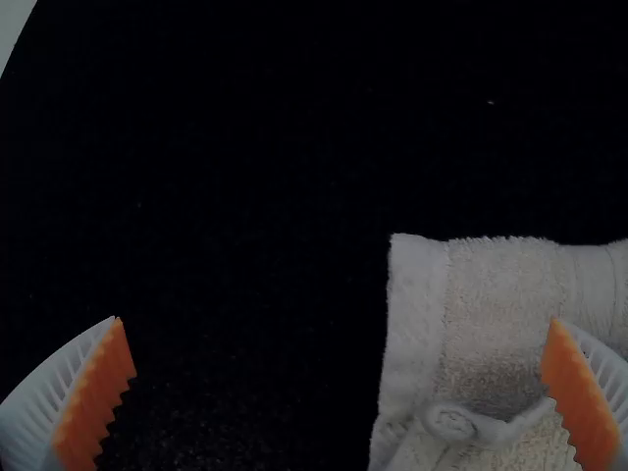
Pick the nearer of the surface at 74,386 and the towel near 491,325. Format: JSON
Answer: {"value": "surface at 74,386"}
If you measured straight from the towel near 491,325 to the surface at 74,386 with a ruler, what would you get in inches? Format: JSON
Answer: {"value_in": 5.1}
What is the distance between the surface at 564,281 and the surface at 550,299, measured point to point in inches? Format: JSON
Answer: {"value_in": 0.4}
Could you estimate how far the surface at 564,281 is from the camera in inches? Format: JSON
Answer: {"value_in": 6.8}
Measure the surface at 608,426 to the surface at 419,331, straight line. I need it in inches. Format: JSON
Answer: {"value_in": 3.6}
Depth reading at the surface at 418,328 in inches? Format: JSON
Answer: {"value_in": 6.7}
